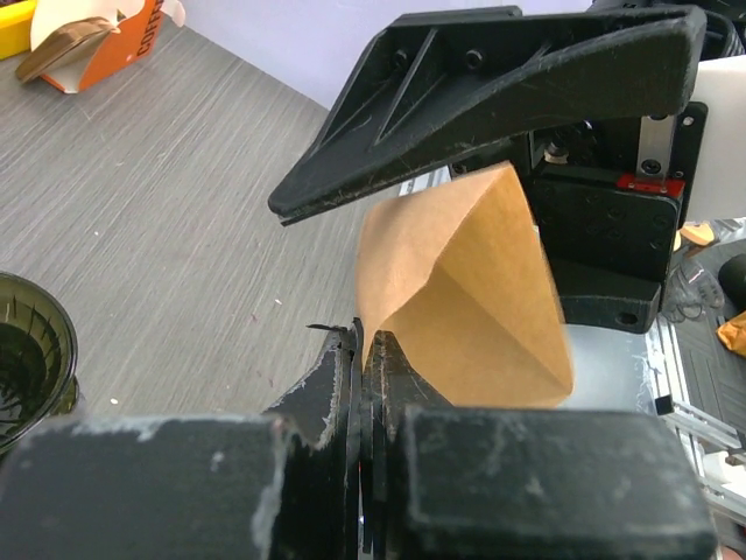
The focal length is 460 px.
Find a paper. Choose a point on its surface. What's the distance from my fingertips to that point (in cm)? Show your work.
Where the fingertips would meet: pixel (363, 338), depth ≈ 14.9 cm
Paper: pixel (451, 274), depth ≈ 12.6 cm
Ahead = object depth − fingertip depth = 12.6 − 14.9 = -2.3 cm
Right of the fingertips ≈ 2.5 cm
Down from the fingertips ≈ -2.0 cm
Straight-line distance = √(ahead² + right² + down²) = √((-2.3)² + 2.5² + (-2.0)²) = 3.9 cm
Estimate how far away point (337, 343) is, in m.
0.123
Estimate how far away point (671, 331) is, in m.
0.838
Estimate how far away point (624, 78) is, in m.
0.114
